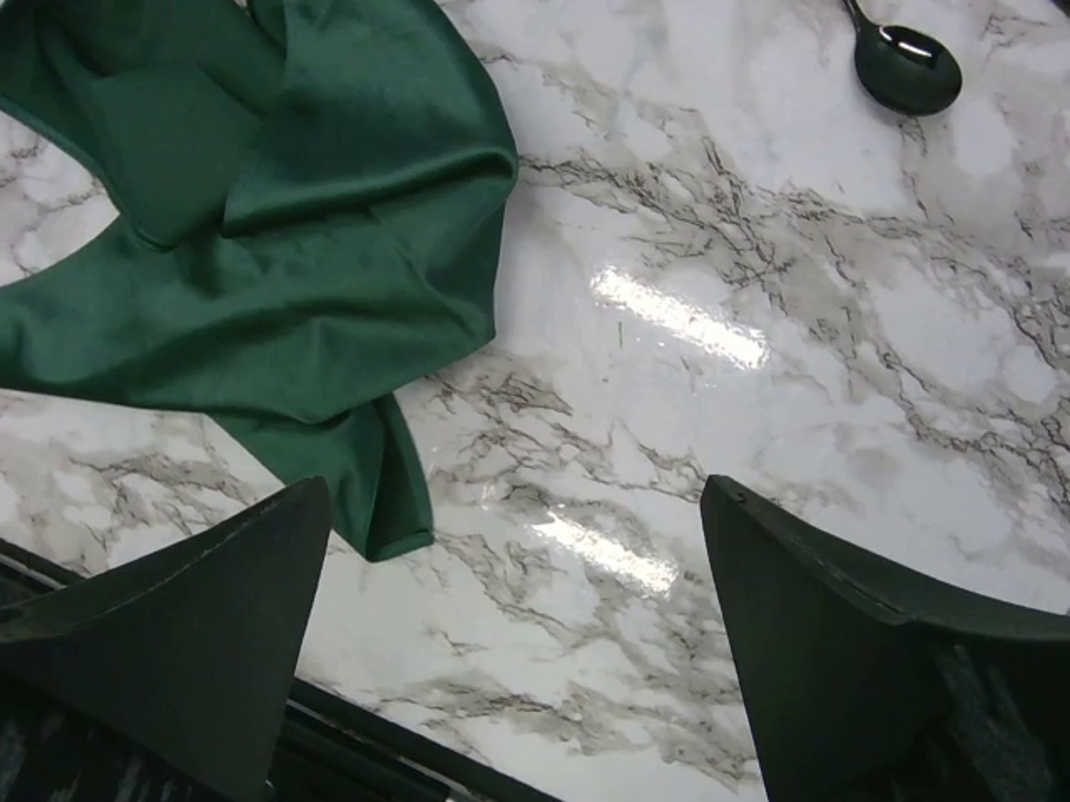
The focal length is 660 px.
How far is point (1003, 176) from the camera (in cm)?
32.8
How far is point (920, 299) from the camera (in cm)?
33.7
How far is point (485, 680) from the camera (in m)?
0.37
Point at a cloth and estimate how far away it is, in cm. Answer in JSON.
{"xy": [303, 159], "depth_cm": 29.5}
